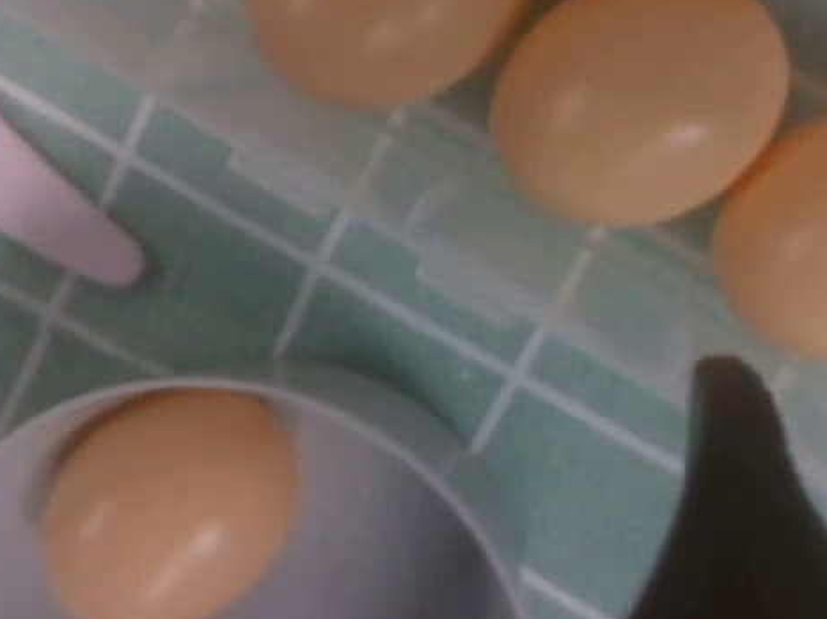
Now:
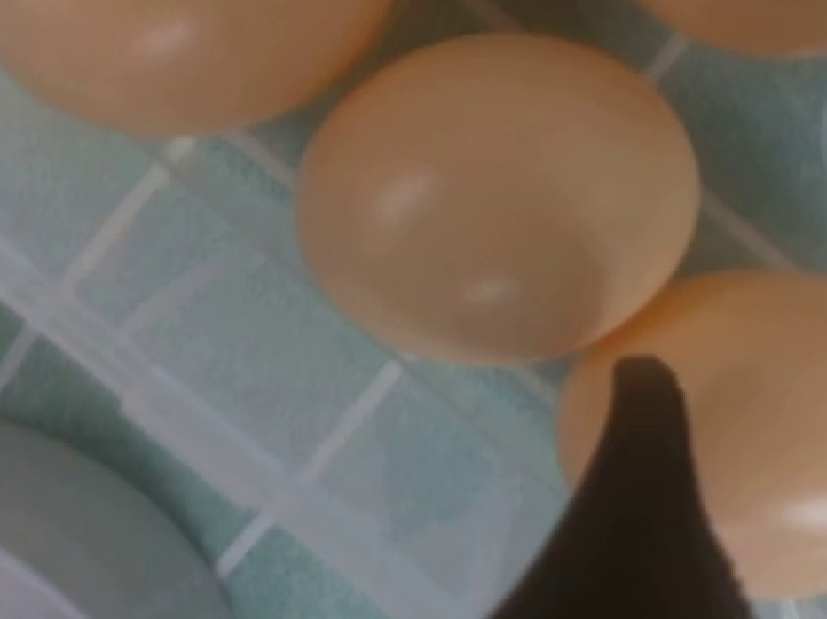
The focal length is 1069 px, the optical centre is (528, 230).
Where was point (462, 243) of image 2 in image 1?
[618, 130]
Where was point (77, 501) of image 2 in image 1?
[376, 394]
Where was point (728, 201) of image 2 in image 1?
[815, 72]
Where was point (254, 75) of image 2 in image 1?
[449, 47]
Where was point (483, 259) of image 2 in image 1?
[636, 139]
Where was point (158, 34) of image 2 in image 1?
[383, 32]
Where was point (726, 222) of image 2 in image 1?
[817, 89]
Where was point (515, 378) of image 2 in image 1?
[677, 248]
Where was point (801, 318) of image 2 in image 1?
out of view
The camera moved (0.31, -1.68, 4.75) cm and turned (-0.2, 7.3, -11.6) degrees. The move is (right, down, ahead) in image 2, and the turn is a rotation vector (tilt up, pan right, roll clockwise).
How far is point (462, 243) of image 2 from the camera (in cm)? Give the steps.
In image 1: (618, 130)
Lens distortion: small
With the camera's turn undone = (618, 130) rotated by (0.2, -7.3, 11.6) degrees = (501, 133)
Parallax in y = 133 - 243 = -110 px
Pixels from centre = 133 - 230 = -97 px
Depth = (focal length * move down - pixels from centre * move ahead) / parallax = (1069 * (-1.68) - (-97) * 4.75) / (-110) = (-1795.92 - (-460.75)) / (-110) = -1335.17 / (-110) = 12.1 cm
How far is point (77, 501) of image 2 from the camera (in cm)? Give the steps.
In image 1: (376, 394)
Lens distortion: small
With the camera's turn undone = (376, 394) rotated by (0.2, -7.3, 11.6) degrees = (204, 346)
Parallax in y = 346 - 501 = -155 px
Pixels from centre = 346 - 230 = 116 px
Depth = (focal length * move down - pixels from centre * move ahead) / parallax = (1069 * (-1.68) - 116 * 4.75) / (-155) = (-1795.92 - 551) / (-155) = -2346.92 / (-155) = 15.1 cm
